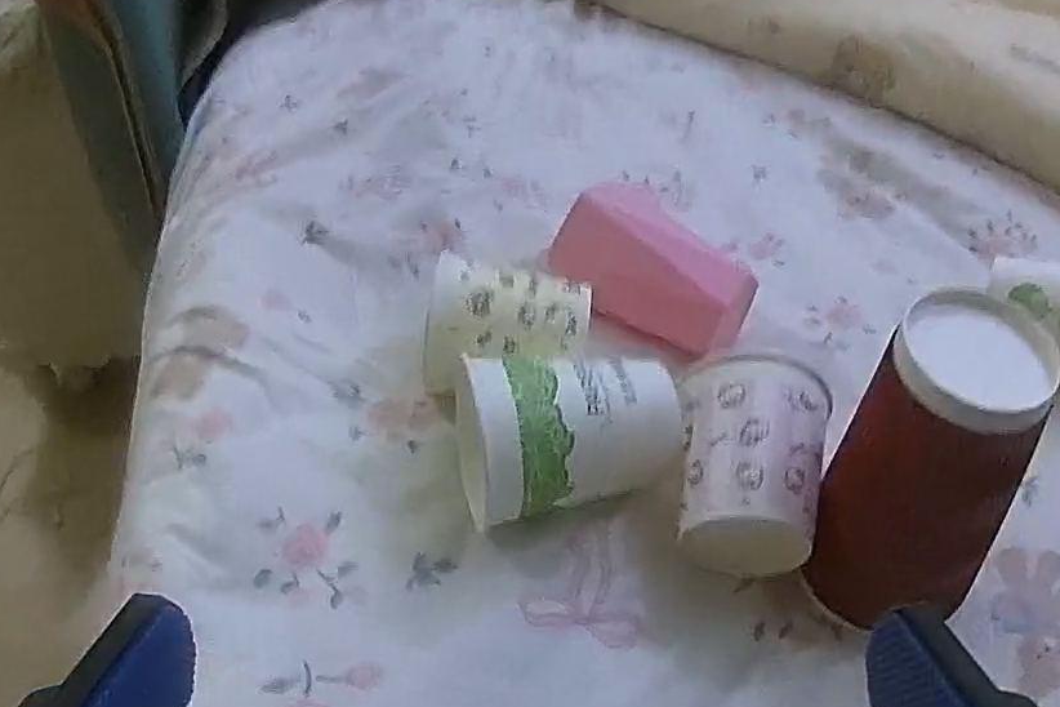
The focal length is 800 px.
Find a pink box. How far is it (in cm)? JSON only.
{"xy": [655, 274], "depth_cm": 38.1}
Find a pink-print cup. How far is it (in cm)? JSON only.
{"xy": [756, 414], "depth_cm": 29.5}
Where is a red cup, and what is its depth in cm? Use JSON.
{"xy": [949, 419], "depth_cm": 21.8}
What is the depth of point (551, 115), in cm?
58.2
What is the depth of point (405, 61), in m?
0.642
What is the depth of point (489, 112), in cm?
57.9
